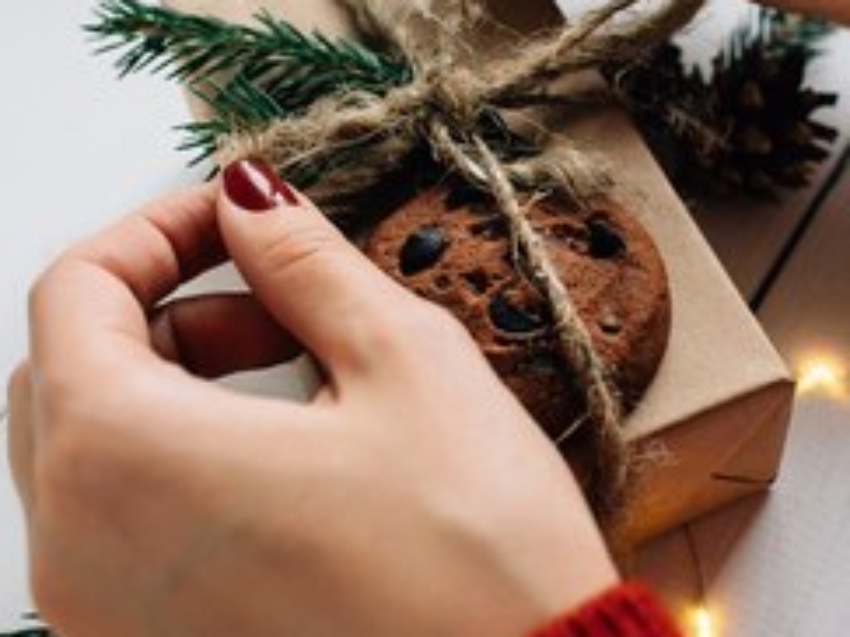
Operator: What's the actual width across the pine cone located at x=736, y=110? Roughly is fine. Use a full sentence.
Robot: The estimated width of the pine cone located at x=736, y=110 is 5 centimeters.
Operator: How far from the camera would you say the pine cone located at x=736, y=110 is? Roughly is fine. Use a full sentence.
Robot: Measured from the camera, the pine cone located at x=736, y=110 is 44 centimeters away.
Operator: How far from the camera would you say the pine sprig located at x=239, y=64 is? Roughly is fine. Use a full sentence.
Robot: From the viewpoint of this photo, the pine sprig located at x=239, y=64 is 41 centimeters away.
